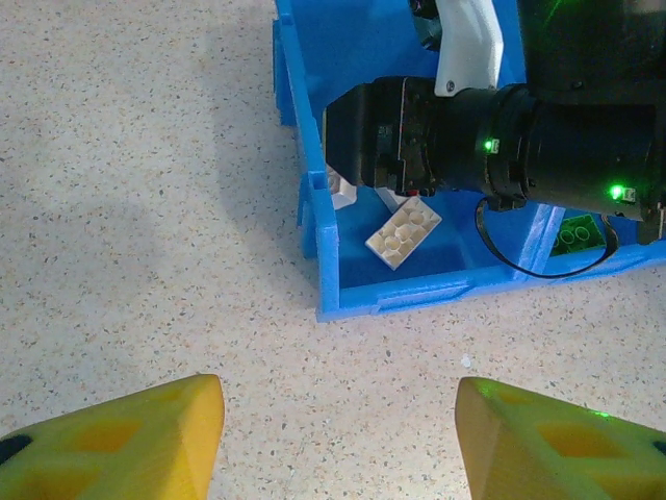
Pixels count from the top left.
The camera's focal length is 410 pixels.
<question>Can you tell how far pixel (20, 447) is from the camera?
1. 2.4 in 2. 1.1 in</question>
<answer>1</answer>
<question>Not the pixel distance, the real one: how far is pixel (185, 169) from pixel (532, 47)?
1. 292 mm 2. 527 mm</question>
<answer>1</answer>
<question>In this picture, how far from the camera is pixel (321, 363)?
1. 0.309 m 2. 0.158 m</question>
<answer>1</answer>
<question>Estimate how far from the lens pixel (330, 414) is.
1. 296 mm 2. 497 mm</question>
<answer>1</answer>
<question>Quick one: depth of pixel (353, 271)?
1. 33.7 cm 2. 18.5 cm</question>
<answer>1</answer>
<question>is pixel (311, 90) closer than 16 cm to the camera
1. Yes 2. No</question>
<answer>2</answer>
